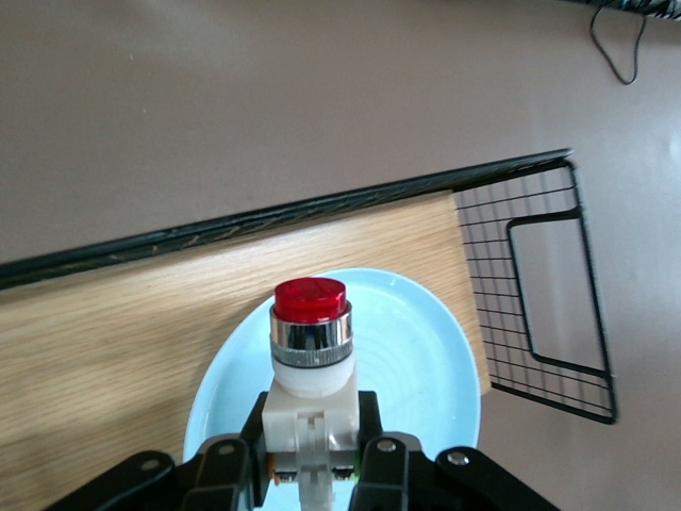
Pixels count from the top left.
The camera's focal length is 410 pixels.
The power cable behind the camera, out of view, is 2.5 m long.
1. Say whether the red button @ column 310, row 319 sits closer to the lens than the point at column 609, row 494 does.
yes
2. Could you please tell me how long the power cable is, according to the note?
The note says the power cable is 2.5 m long.
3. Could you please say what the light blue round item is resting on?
A wooden board
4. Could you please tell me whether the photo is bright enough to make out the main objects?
Yes, the lighting is bright enough to see the main objects clearly.
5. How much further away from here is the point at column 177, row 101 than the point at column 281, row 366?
21.8 centimetres farther.
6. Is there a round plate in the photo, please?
Yes, there is.
